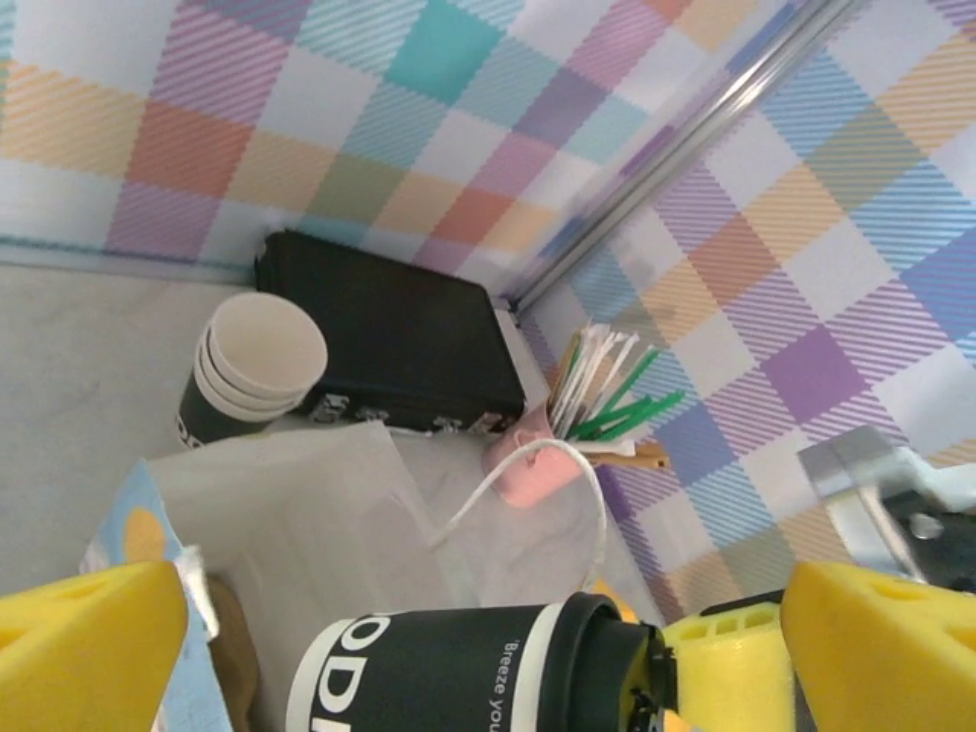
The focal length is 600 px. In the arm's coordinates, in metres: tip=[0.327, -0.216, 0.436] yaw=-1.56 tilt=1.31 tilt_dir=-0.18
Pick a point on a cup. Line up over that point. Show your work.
Cup: at (443, 671)
Where the gripper would land: below the picture
Error right in the picture ≈ 0.056 m
Error up in the picture ≈ 0.026 m
Picture right, in the arm's axes = (cos(yaw), sin(yaw)) = (cos(-1.56), sin(-1.56)) = (0.011, -1.000)
Picture up, in the arm's axes = (-sin(yaw), cos(yaw)) = (1.000, 0.011)
Move = error right × picture right + error up × picture up = 0.056 × (0.011, -1.000) + 0.026 × (1.000, 0.011) = (0.027, -0.056) m
Goal = tip + move = (0.327, -0.216) + (0.027, -0.056) = (0.354, -0.272) m
Length of the move = √(0.027² + (-0.056)²) = 0.062 m
Lined up already (within 0.02 m)? 0.062 ≥ 0.02, so no
